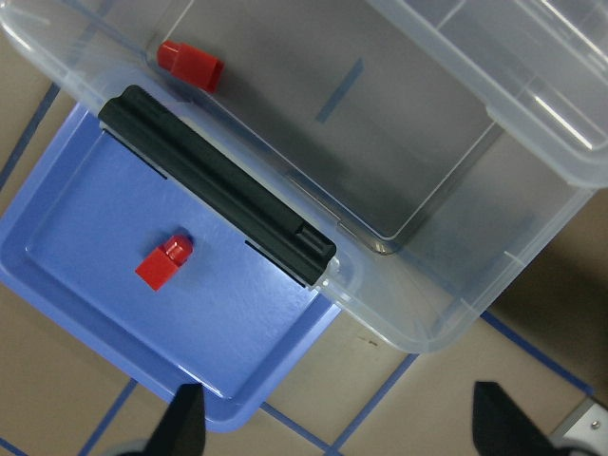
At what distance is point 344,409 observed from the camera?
1.669 ft

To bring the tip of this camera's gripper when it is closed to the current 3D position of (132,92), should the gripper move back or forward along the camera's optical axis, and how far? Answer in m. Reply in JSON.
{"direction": "forward", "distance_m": 0.127}

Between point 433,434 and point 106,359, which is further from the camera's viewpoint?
point 433,434

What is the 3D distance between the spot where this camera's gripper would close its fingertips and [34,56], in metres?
0.281

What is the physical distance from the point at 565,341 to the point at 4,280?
611 mm

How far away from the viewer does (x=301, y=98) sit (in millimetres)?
442

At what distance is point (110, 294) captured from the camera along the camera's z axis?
49.1 centimetres

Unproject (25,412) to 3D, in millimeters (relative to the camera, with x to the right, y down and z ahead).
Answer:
(-339, 222, 524)

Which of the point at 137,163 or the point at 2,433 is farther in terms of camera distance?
the point at 2,433

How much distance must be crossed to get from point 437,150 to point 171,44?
0.279m

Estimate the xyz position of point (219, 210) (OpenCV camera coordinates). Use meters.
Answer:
(-0.058, -0.011, 0.292)

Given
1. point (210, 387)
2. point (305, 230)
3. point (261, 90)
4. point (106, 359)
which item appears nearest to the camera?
point (305, 230)

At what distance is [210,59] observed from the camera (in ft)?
1.339

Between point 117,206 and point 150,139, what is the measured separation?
216 mm

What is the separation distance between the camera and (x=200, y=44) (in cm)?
43.5

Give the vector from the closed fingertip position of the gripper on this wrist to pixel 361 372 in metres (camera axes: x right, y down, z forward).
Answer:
(0.049, 0.107, 0.339)

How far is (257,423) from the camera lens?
20.27 inches

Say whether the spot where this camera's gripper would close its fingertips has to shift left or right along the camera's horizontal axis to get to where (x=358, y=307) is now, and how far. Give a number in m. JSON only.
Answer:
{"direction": "right", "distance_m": 0.023}

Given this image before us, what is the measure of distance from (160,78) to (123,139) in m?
0.173

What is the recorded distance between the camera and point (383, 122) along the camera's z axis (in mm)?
444

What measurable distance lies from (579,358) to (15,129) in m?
0.658

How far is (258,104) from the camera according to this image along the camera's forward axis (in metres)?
0.444

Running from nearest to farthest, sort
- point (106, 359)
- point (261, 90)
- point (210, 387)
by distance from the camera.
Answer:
point (261, 90), point (106, 359), point (210, 387)

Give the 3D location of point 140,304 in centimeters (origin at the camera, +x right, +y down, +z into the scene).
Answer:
(-18.8, 8.6, 49.1)

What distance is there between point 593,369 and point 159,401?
495mm

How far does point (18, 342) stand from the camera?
50.7cm
